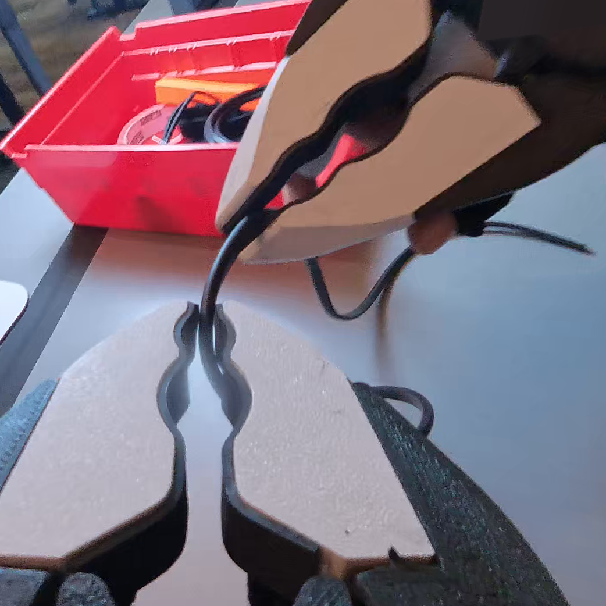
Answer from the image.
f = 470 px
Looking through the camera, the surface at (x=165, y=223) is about 0.420 metres away.
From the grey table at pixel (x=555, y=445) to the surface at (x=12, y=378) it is 0.378 metres.
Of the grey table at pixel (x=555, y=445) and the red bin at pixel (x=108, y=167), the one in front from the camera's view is the grey table.
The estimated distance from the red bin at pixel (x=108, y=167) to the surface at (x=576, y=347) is 0.349 metres.
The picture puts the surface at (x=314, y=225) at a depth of 0.154 metres.
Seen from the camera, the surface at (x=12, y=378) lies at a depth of 0.346 metres.
